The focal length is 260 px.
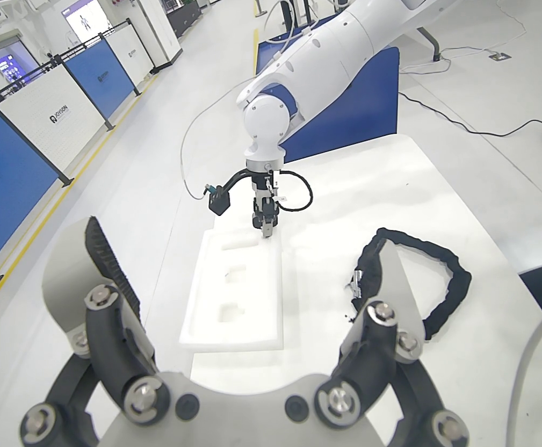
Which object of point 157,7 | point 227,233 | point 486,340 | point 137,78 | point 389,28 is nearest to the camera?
point 389,28

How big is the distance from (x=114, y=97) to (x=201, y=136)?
271.2 centimetres

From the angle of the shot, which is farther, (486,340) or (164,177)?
(164,177)

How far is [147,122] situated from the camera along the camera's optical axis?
11.618 ft

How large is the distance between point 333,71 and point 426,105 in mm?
1926

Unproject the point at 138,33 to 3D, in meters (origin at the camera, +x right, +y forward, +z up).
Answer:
(-2.796, 5.073, 4.060)

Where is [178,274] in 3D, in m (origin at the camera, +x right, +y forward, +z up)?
(-0.551, 1.478, -0.305)

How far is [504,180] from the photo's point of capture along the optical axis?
1307 mm

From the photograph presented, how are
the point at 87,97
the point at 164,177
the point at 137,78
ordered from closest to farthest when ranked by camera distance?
1. the point at 164,177
2. the point at 87,97
3. the point at 137,78

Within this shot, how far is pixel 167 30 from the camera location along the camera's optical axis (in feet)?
18.345

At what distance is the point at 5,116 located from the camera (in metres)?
2.318

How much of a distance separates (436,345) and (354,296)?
14.2cm

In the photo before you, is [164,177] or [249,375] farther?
[164,177]

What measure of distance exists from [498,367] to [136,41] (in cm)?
689.1

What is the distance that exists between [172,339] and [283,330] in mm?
951

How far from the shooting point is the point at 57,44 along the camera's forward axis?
4.874 metres

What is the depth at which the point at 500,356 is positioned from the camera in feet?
1.232

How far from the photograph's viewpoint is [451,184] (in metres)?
1.387

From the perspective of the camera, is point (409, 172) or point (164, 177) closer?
point (409, 172)

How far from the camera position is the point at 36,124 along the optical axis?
104.68 inches

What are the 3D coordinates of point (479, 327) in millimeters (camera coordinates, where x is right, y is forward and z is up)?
(323, 409, -162)

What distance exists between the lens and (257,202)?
1.762 feet

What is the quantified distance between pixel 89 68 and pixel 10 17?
283.5 cm
